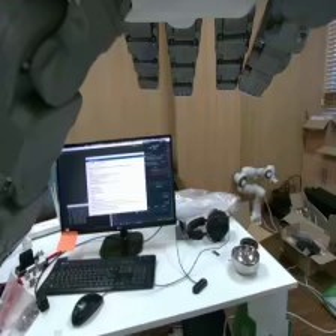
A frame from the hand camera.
### What's the z-distance of the desk @ (179,288) from the camera, in metres? A rough figure will do.
0.8

### How far is the monitor @ (116,184) from where the picture was taken, in metres? A rough figure will do.
1.0

### What's the distance to pixel (150,117) from the camera position, in metres? A rough figure will do.
2.7

### Pixel (317,179) is how far from the camera, in metres? A rough figure will do.
2.9

### What's the straight distance from the monitor @ (116,184) over to the desk @ (179,288), in metres? A rough figure will do.
0.5

### Pick the nearer of pixel (88,126) and pixel (297,62).
pixel (88,126)

